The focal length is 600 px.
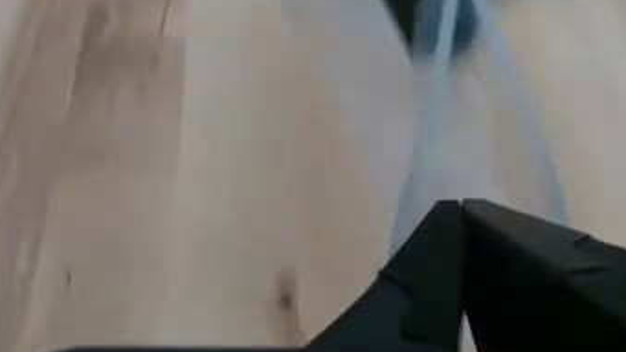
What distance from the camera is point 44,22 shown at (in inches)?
10.76

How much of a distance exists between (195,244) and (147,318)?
29mm

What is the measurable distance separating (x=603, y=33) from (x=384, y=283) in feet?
0.900

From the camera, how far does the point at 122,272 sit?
0.220 meters

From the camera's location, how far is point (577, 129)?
25.9 centimetres

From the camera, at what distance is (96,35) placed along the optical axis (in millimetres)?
271

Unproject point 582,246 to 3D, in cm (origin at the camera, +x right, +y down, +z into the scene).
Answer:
(3.5, 0.9, 7.5)

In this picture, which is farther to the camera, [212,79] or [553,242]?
[212,79]

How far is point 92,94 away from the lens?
0.256m

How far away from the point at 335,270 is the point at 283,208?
32 millimetres

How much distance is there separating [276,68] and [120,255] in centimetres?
10.1

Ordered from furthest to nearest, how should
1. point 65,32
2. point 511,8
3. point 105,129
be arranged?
point 511,8, point 65,32, point 105,129

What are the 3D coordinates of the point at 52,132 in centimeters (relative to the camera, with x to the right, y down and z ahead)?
(-9.9, -1.7, 24.6)

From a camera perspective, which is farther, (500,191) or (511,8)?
(511,8)

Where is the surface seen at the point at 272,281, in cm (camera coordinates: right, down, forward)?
(-1.3, 3.7, 22.0)

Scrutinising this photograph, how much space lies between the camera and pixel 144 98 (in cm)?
25.6

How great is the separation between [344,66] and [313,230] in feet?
0.267

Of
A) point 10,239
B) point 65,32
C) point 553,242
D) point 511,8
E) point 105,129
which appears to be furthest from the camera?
point 511,8

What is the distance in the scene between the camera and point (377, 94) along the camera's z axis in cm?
26.2

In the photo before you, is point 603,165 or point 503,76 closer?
point 603,165

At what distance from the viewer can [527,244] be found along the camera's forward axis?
0.078 metres

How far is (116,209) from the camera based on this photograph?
23.1 centimetres
